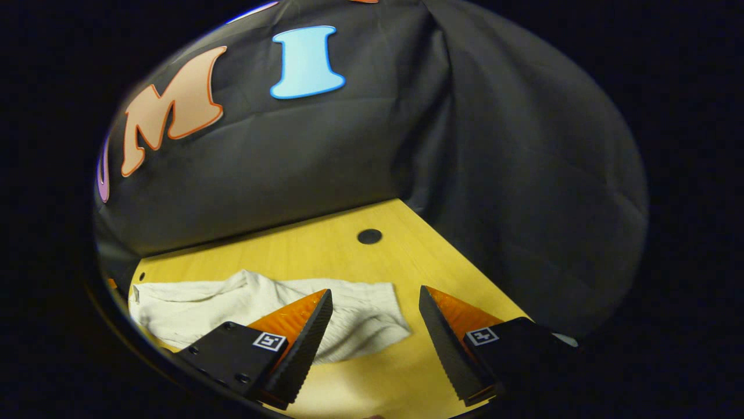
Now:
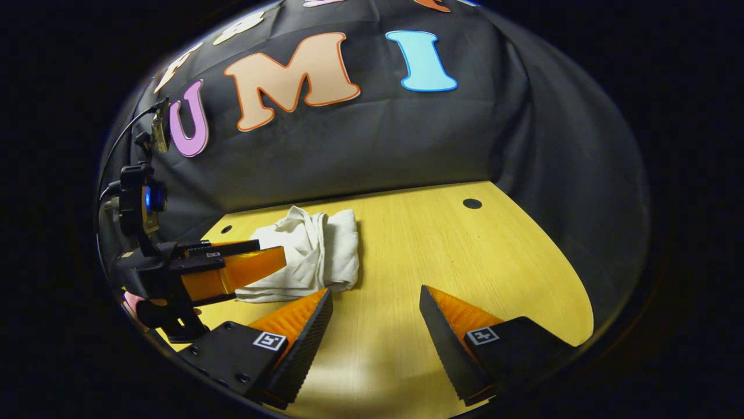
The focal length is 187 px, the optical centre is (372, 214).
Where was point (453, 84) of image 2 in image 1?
[339, 82]
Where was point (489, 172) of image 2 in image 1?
[396, 188]
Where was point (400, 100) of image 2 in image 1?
[268, 114]
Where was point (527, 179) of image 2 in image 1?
[447, 189]
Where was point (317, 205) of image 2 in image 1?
[204, 250]
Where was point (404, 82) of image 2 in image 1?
[274, 91]
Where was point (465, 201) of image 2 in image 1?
[361, 234]
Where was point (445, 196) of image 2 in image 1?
[337, 229]
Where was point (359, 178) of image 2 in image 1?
[232, 218]
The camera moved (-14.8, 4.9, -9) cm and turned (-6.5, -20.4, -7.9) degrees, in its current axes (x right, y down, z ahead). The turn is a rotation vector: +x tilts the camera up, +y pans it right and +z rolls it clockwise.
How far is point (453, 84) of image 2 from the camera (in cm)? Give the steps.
Match in image 1: (339, 82)
Lens distortion: too large to triangulate
Depth ≈ 36.1 cm
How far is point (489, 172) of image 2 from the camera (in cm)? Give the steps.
Match in image 1: (396, 188)
Lens distortion: too large to triangulate
Depth ≈ 53.9 cm
